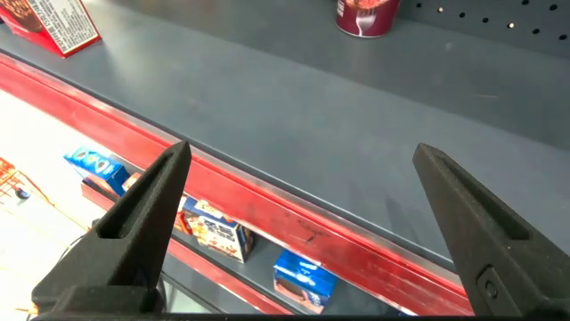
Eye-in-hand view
How much distance separates the camera from the surface at [303, 43]?
(1) 0.160 meters (2) 0.307 meters (3) 0.084 meters (4) 0.044 meters
Answer:
2
Please report the distance between the lens and the surface at [329, 256].
(1) 0.402 meters (2) 0.048 meters (3) 0.198 meters (4) 0.097 meters
Answer:
3
Work out how far the surface at [104, 126] is from the camera's viewpoint.
(1) 0.259 meters (2) 0.120 meters (3) 0.560 meters
Answer:
1
Camera-to-surface at [466, 212] range?
(1) 0.087 meters (2) 0.043 meters
Answer:
1
From the camera, how far is the surface at [383, 81]?
(1) 0.266 meters (2) 0.403 meters
Answer:
1
Looking at this photo, what's the depth of the surface at [377, 55]?
(1) 0.127 meters (2) 0.193 meters (3) 0.084 meters (4) 0.291 meters
Answer:
4
The surface at [303, 43] is how far from the surface at [104, 126]?
(1) 0.487 meters (2) 0.742 meters (3) 0.210 meters (4) 0.320 meters
Answer:
3
Let me know the depth of the surface at [137, 70].
(1) 0.067 meters (2) 0.281 meters (3) 0.575 meters (4) 0.137 meters
Answer:
2
